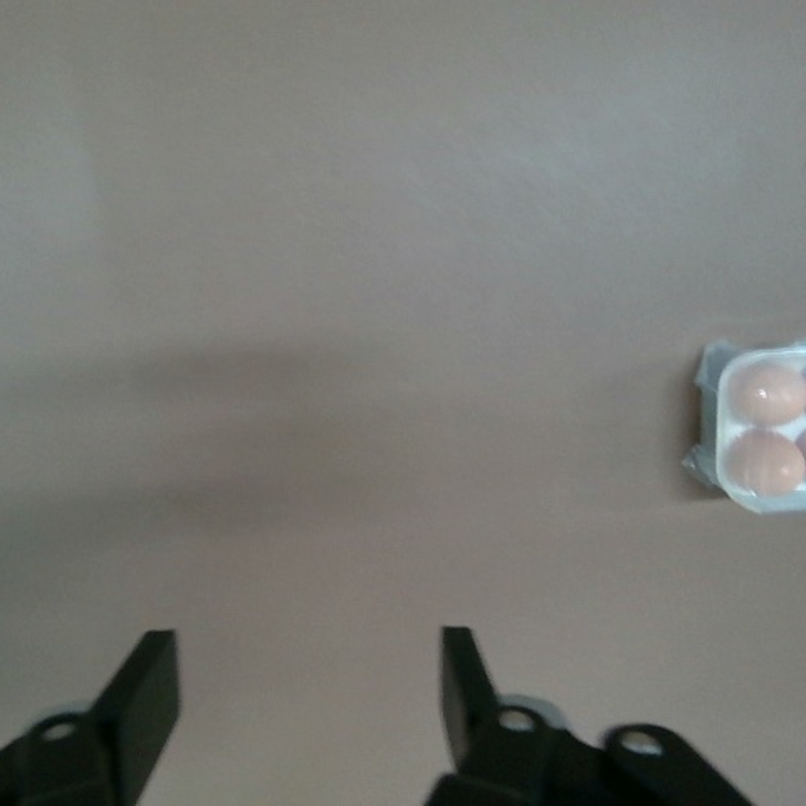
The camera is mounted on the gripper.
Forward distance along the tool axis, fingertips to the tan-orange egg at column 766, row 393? 23.5 centimetres.
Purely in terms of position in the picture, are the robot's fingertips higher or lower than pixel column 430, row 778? In the picture, the robot's fingertips appear higher than pixel column 430, row 778.
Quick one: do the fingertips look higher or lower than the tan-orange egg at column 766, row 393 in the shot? In the shot, the fingertips appear lower than the tan-orange egg at column 766, row 393.
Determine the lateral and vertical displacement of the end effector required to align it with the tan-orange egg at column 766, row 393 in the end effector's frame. Move 26.3 centimetres right and 5.2 centimetres up.
